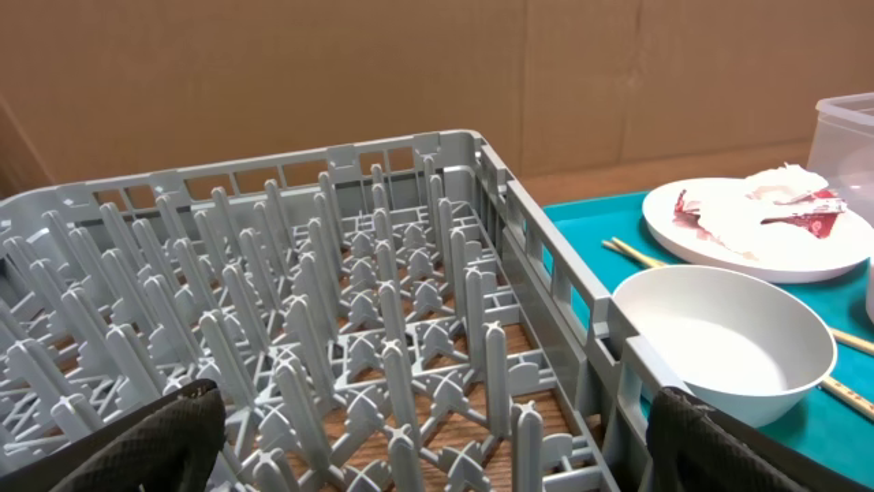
Input: Along the direction of approach, how far does the teal tray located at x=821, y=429 lie ahead of the tips?
A) 6.2 cm B) 3.4 cm C) 11.1 cm D) 1.9 cm
Output: C)
Input: Work out how much the end effector should move sideways and vertically to point at the teal tray.
A) 22.2 cm right; 13.3 cm up B) 22.2 cm left; 13.3 cm down C) 22.2 cm left; 13.3 cm up D) 22.2 cm right; 13.3 cm down
Output: D)
